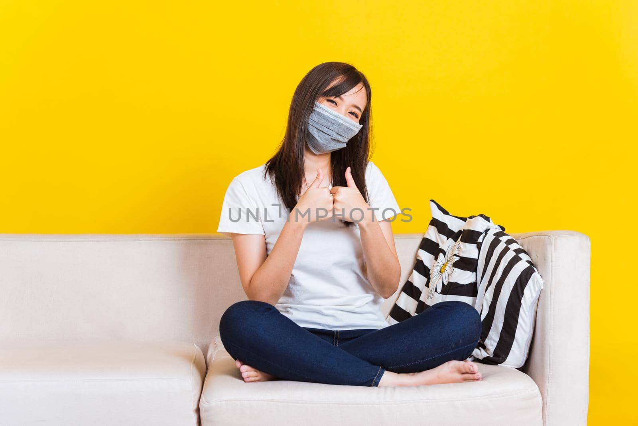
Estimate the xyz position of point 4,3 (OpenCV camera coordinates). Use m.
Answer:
(-1.52, -1.02, 2.94)

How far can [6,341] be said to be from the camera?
2096 mm

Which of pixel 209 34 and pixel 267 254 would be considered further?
pixel 209 34

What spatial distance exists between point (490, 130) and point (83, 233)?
204 centimetres

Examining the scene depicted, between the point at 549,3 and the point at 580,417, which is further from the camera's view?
the point at 549,3

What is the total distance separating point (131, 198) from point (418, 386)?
74.8 inches

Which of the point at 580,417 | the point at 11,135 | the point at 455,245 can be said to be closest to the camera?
the point at 580,417

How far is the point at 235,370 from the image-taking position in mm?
1688

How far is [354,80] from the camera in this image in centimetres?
186

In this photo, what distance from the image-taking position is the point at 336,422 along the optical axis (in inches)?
57.7

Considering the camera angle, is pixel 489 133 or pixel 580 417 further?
pixel 489 133

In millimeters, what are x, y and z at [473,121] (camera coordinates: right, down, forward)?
(773, -455, 3023)

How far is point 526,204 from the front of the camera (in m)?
2.99

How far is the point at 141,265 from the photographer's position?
2217 millimetres

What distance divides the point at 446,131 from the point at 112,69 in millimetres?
1670

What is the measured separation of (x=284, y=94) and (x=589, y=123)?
1.50 metres

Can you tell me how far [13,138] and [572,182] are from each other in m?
2.73

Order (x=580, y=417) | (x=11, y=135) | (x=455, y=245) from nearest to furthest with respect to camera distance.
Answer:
(x=580, y=417) → (x=455, y=245) → (x=11, y=135)

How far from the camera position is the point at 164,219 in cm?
296

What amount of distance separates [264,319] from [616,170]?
7.05ft

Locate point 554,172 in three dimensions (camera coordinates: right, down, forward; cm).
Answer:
(116, -20, 298)

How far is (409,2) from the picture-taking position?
9.86 feet

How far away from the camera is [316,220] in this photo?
169 centimetres
